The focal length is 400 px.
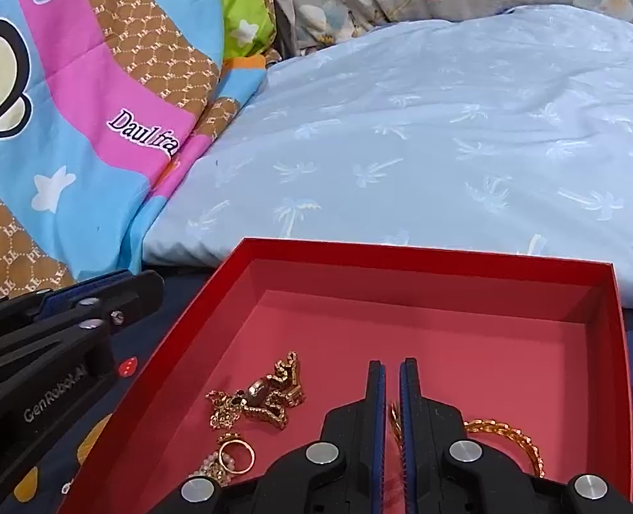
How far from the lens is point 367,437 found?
83 millimetres

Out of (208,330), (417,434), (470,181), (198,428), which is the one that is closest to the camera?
(417,434)

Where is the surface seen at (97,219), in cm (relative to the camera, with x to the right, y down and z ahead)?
(-22.9, -4.0, 37.1)

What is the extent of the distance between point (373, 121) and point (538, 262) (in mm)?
288

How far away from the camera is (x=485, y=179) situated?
0.958 feet

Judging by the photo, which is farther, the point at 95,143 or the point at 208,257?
the point at 95,143

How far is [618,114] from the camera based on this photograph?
0.343 m

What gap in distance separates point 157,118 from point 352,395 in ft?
1.413

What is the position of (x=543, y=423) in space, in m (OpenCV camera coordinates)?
(0.112, 0.085, 0.167)

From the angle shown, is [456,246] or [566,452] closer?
[566,452]

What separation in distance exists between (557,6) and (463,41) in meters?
0.278

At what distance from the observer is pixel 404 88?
20.18 inches

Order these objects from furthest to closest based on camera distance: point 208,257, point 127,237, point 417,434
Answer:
point 127,237 > point 208,257 > point 417,434

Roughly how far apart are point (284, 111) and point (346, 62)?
251mm

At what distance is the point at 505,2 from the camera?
724 mm

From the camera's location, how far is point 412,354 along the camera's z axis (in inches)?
8.93

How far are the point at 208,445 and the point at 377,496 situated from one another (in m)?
0.179

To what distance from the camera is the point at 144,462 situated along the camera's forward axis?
0.202 meters

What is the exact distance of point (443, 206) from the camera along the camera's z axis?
278 mm

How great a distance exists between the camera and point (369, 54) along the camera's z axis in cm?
71.6

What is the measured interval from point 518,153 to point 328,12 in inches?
32.79

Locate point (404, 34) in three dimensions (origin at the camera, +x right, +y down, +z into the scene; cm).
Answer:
(16.9, -48.6, 76.2)

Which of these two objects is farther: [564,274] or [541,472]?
[564,274]
